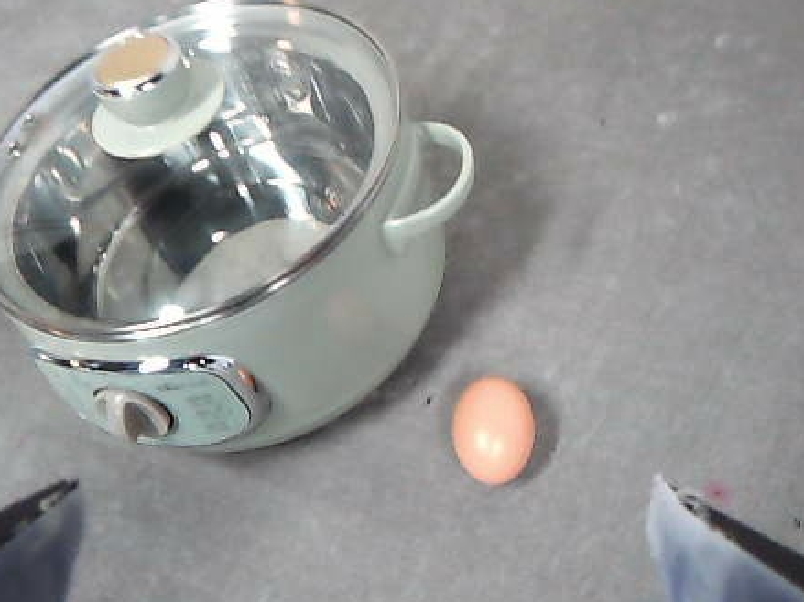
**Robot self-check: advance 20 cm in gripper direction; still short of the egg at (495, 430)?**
yes

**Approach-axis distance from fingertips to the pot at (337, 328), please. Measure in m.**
roughly 0.267 m

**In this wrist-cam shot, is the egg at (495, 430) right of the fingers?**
yes

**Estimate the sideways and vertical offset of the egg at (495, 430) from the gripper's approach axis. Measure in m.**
right by 0.055 m; down by 0.118 m

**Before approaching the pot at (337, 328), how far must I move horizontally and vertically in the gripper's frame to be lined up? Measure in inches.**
left by 0.9 in; down by 2.7 in

